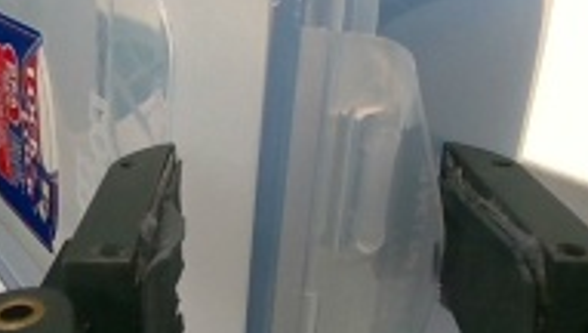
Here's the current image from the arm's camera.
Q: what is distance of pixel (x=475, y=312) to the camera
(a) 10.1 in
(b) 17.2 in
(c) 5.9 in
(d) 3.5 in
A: d
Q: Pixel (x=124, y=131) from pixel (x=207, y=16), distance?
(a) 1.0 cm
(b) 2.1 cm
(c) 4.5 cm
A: c
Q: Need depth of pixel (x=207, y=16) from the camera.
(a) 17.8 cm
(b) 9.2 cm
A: b
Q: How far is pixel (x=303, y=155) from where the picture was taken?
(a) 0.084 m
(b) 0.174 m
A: a
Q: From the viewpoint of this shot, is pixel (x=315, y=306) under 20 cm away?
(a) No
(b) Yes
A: b
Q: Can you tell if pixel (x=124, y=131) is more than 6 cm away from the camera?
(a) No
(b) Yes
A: b
